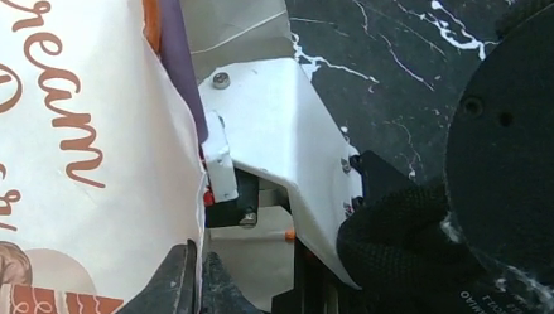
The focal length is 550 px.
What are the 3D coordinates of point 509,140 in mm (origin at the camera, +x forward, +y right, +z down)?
(104, 41, -3)

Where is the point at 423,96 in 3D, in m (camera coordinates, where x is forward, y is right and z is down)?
(0.382, 0.096, -0.040)

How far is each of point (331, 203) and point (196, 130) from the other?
5.2 cm

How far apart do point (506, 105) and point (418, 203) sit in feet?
0.271

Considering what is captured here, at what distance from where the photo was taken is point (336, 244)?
17.0cm

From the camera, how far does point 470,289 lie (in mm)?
174

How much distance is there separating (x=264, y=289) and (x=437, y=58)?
0.890ft

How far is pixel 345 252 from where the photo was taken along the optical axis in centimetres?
17.1

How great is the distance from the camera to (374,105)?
37.2 cm

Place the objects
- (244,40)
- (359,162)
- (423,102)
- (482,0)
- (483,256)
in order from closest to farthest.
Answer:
1. (483,256)
2. (244,40)
3. (359,162)
4. (423,102)
5. (482,0)

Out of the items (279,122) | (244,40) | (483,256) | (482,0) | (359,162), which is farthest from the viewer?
(482,0)

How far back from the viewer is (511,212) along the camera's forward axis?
0.346 feet

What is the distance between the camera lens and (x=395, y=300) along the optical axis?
6.90 inches

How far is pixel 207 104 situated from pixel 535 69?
0.096 meters

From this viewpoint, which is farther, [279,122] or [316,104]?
[316,104]

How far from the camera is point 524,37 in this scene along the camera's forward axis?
3.93 inches

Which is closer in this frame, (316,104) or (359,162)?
(316,104)

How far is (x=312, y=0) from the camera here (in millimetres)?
388

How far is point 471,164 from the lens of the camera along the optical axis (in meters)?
0.108

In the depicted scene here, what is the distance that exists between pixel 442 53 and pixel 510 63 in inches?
12.13

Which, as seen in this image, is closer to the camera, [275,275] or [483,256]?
[483,256]

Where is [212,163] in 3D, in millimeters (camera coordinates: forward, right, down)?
(147, -18, 2)

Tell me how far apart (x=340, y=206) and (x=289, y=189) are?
0.034 meters
